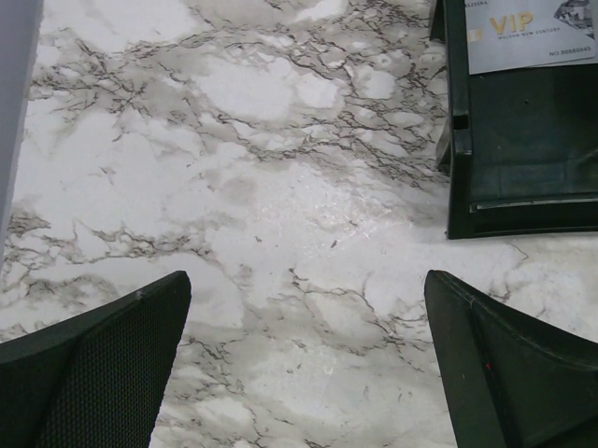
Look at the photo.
Operator: I want to know how far pixel [38, 42] is from the camera. In cm, please. Number only.
Robot: 35.8
Operator: Camera-to-pixel [387, 281] range, in cm? Number only.
Robot: 27.4
Operator: Of pixel [182, 198] and pixel [517, 193], which lies nearer to the camera?
Robot: pixel [517, 193]
